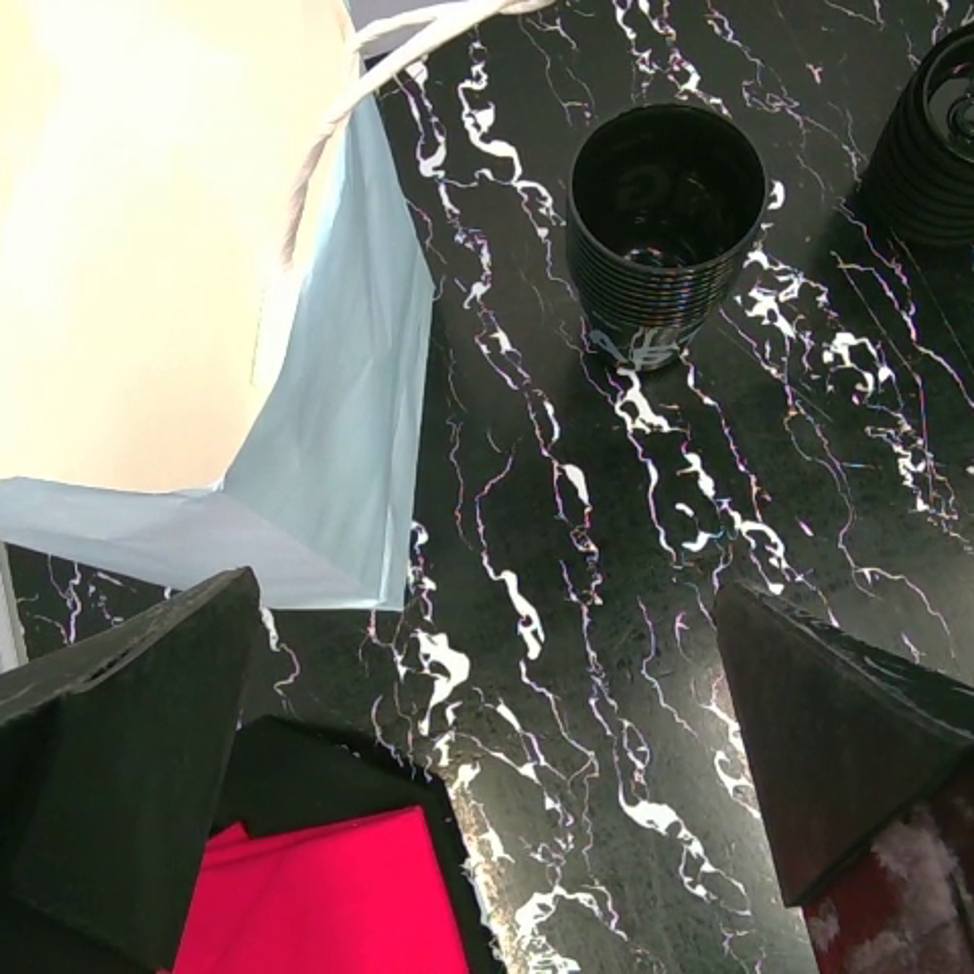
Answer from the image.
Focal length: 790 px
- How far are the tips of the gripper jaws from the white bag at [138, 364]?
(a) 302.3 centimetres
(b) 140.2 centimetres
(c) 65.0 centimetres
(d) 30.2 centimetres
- d
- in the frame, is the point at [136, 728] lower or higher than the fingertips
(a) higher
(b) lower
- b
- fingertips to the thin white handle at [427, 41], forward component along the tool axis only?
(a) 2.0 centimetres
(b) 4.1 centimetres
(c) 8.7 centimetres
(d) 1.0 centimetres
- c
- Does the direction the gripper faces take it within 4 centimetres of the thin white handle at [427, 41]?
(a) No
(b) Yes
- a
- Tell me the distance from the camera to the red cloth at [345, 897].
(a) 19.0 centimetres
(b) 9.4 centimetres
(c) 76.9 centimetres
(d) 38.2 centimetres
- d
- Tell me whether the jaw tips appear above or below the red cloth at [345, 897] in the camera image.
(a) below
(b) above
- b
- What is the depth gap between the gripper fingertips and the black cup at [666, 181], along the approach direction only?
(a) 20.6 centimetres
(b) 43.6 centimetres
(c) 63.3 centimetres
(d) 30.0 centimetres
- d
